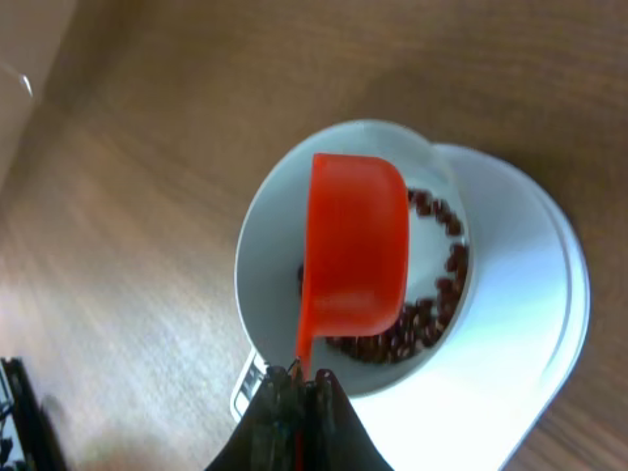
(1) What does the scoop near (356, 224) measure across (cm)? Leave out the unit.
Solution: 3.1
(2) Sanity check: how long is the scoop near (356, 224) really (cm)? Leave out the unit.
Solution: 5.7
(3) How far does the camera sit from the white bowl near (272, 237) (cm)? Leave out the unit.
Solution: 23.0
